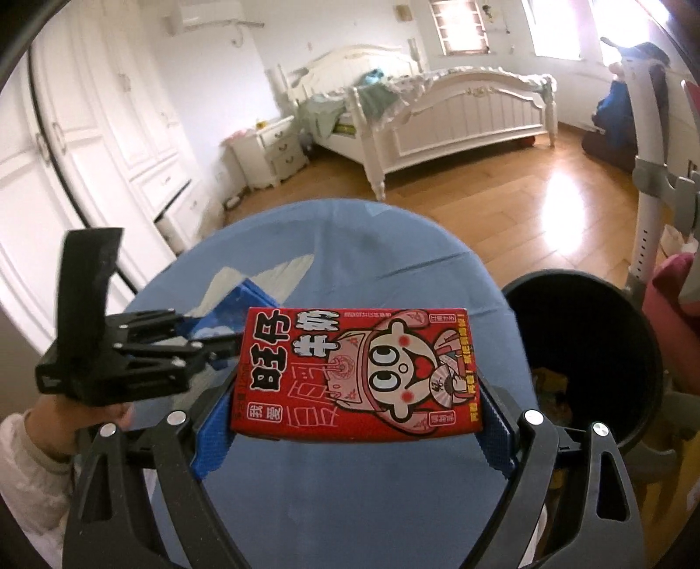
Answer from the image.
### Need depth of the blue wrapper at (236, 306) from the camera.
About 0.189 m.

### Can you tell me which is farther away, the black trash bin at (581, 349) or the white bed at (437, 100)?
The white bed.

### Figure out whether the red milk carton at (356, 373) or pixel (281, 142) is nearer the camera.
The red milk carton at (356, 373).

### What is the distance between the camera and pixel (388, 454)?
About 0.137 m.

